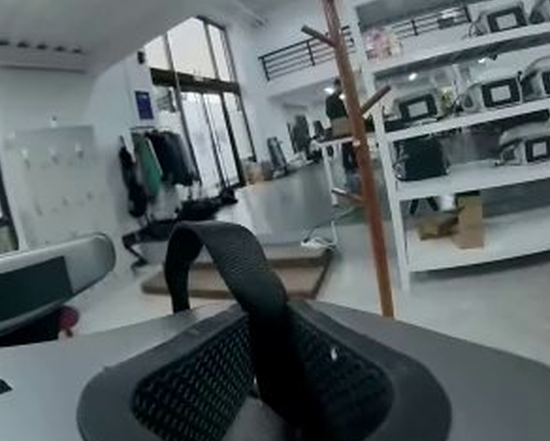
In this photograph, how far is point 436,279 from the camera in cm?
180.1

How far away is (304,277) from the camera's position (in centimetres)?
216.6

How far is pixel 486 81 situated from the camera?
1275mm

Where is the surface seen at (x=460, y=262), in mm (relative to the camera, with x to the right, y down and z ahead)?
(1114, 290, 1586)

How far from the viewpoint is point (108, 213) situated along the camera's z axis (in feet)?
9.526

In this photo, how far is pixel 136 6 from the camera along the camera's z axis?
2.182m

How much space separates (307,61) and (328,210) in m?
5.940

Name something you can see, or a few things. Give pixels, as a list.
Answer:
- strap [219, 253]

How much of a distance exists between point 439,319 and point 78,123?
13.114ft

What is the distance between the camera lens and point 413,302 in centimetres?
166.7

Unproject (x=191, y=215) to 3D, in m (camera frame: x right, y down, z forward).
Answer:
(-1.245, -0.050, 4.170)

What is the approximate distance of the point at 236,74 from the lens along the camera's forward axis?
6760 millimetres

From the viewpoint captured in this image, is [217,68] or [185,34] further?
[217,68]

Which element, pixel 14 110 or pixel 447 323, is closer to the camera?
pixel 447 323

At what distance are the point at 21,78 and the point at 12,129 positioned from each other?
599 millimetres

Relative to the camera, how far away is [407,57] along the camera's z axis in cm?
133.1

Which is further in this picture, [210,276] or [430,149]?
[210,276]

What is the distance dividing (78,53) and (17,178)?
1794 millimetres
